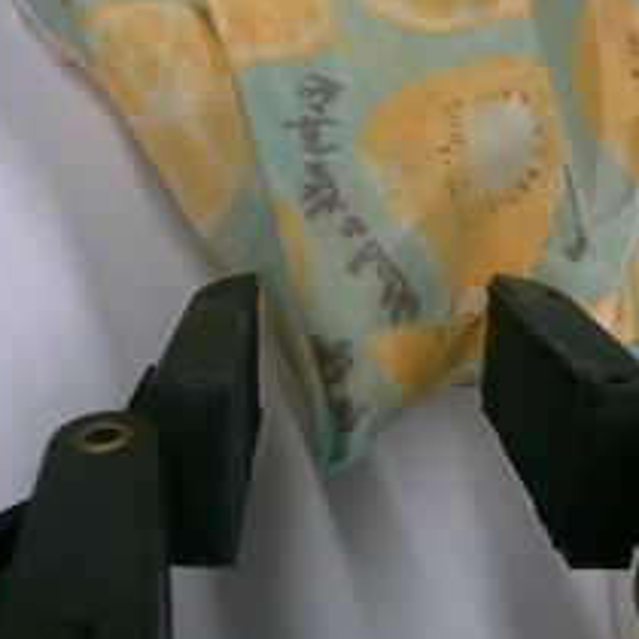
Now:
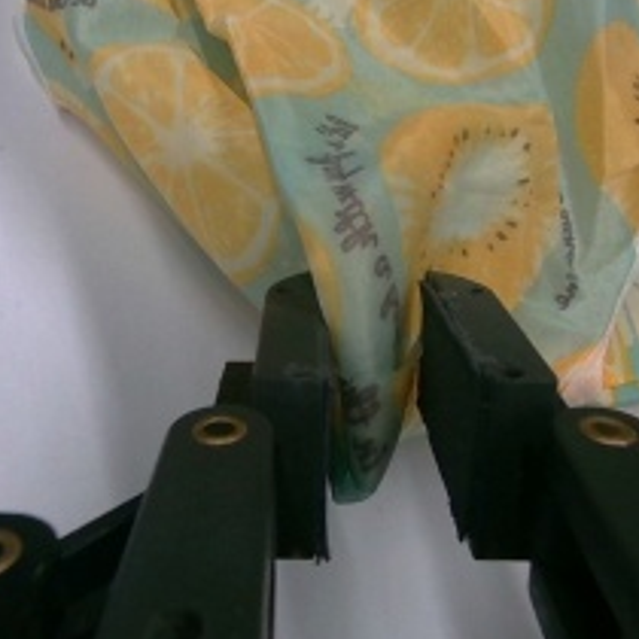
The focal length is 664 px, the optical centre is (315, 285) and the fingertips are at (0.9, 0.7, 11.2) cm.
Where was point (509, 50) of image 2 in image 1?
[502, 1]
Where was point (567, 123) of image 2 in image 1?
[563, 77]
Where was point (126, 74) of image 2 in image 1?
[117, 32]
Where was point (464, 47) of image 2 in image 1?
out of view
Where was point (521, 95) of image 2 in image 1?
[515, 47]
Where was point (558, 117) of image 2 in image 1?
[554, 70]
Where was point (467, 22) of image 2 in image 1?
out of view
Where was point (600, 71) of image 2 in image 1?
[596, 26]
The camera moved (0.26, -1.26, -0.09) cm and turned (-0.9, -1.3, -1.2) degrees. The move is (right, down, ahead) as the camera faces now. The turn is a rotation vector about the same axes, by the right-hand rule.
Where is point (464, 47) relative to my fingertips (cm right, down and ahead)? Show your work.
Same point in image 1: out of view, so can't triangulate
Depth ≈ 11.0 cm
Right of the camera = (x - centre x) × depth / focal length = (464 - 315) × 11.0 / 664 = 2.5 cm
Down from the camera = (y - centre y) × depth / focal length = (47 - 285) × 11.0 / 664 = -3.9 cm
Offset = (right, down, depth) - fingertips = (2.5, -3.9, 11.0) - (0.9, 0.7, 11.2) = (1.6, -4.6, -0.2) cm
Between the fingers? no
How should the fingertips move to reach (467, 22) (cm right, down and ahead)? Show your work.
Same point in image 1: out of view, so can't triangulate
Depth ≈ 11.0 cm
Right of the camera = (x - centre x) × depth / focal length = (467 - 315) × 11.0 / 664 = 2.5 cm
Down from the camera = (y - centre y) × depth / focal length = (22 - 285) × 11.0 / 664 = -4.4 cm
Offset = (right, down, depth) - fingertips = (2.5, -4.4, 11.0) - (0.9, 0.7, 11.2) = (1.6, -5.1, -0.2) cm
Between the fingers? no
